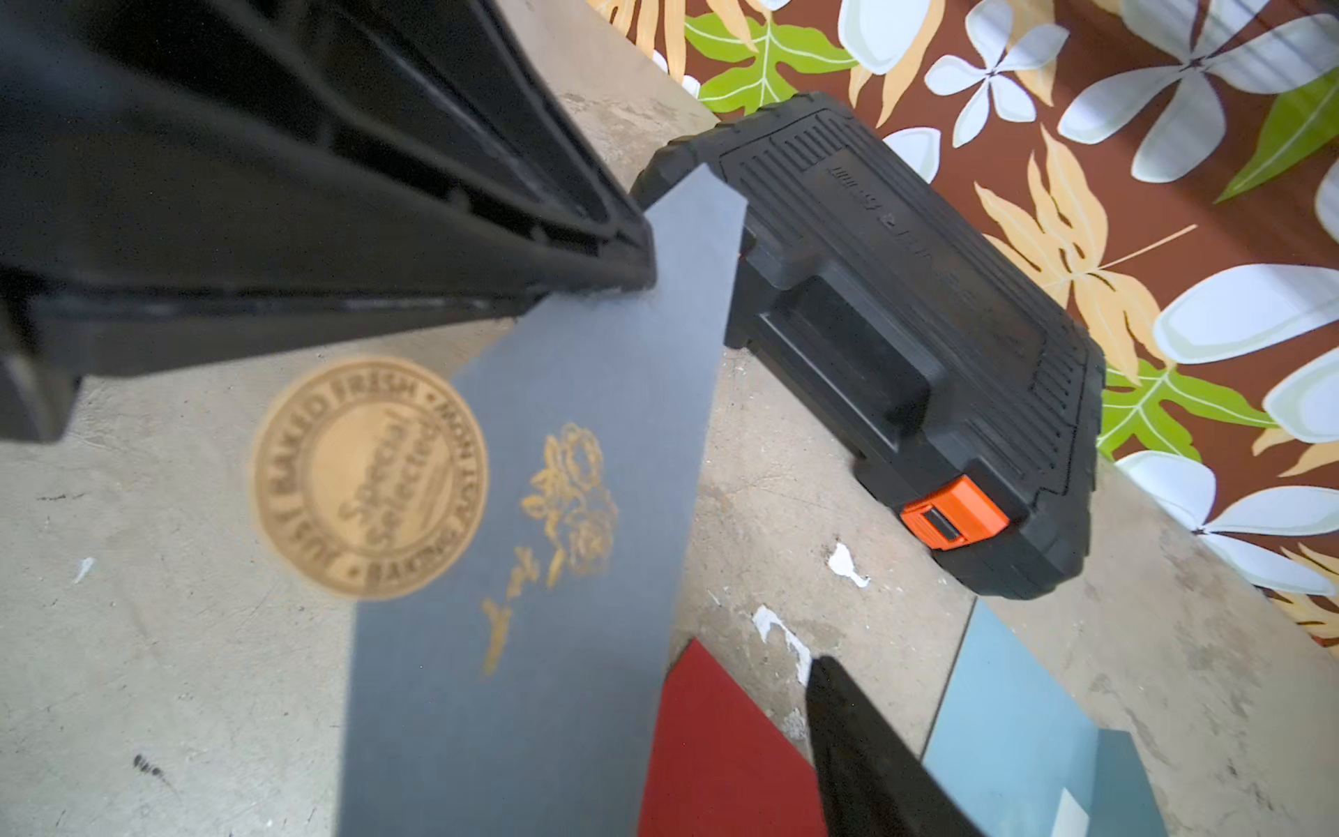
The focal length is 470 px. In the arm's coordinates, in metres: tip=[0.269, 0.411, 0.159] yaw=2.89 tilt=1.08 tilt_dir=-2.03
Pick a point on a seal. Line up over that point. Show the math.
Seal: at (369, 460)
Going straight down, the gripper lands at: (549, 717)
Gap right in the image ~ -0.058 m
Gap up in the image ~ 0.020 m
Image right, in the arm's axes = (cos(yaw), sin(yaw)) = (cos(2.89), sin(2.89)) = (-0.969, 0.249)
Image up, in the arm's axes = (-sin(yaw), cos(yaw)) = (-0.249, -0.969)
Move = gap right * image right + gap up * image up = -0.058 * (-0.969, 0.249) + 0.020 * (-0.249, -0.969) = (0.051, -0.034) m
New position = tip + move = (0.269, 0.411) + (0.051, -0.034) = (0.320, 0.377) m
Length of the move = sqrt(0.051**2 + (-0.034)**2) = 0.061 m
Lined up before the move (within 0.02 m)? 0.061 >= 0.02, so no
